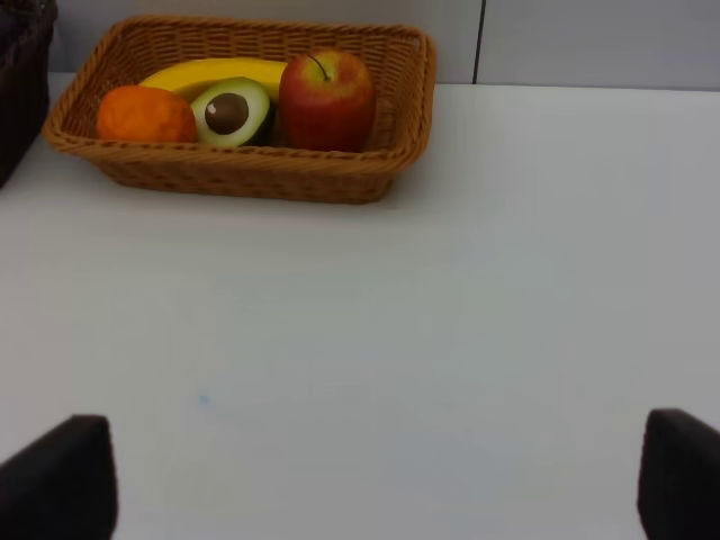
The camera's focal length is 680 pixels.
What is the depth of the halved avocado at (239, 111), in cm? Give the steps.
Physical size: about 6.6 cm
Opposite edges: (195, 115), (274, 109)
Apparent size = sqrt((274 - 195)^2 + (115 - 109)^2) = 79 px
Distance from the camera = focal length * physical size / apparent size = 680 * 6.6 / 79 = 56.8 cm
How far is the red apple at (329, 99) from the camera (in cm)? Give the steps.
Physical size: about 7.8 cm
Opposite edges: (279, 96), (375, 103)
Apparent size = sqrt((375 - 279)^2 + (103 - 96)^2) = 96 px
Distance from the camera = focal length * physical size / apparent size = 680 * 7.8 / 96 = 55.2 cm
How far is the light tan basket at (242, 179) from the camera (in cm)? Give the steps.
Physical size: about 29.8 cm
Opposite edges: (58, 101), (432, 116)
Apparent size = sqrt((432 - 58)^2 + (116 - 101)^2) = 374 px
Distance from the camera = focal length * physical size / apparent size = 680 * 29.8 / 374 = 54.2 cm
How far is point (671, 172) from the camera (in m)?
0.613
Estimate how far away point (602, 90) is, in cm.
69.9
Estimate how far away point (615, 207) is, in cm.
58.0
